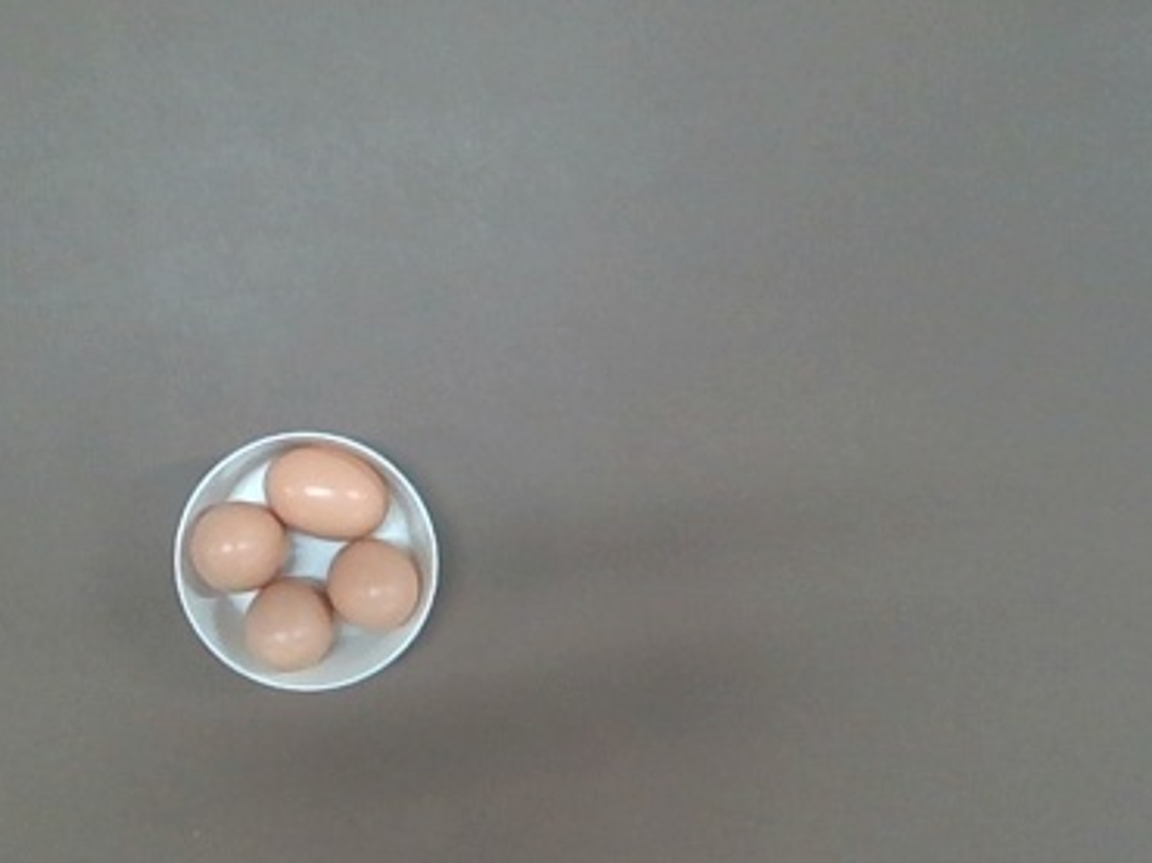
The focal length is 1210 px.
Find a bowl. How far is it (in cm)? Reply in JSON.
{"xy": [359, 652], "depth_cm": 56.4}
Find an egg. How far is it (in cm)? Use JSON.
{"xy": [325, 493], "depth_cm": 54.4}
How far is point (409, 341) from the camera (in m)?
0.575
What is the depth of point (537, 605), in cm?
60.3
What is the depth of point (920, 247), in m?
0.575
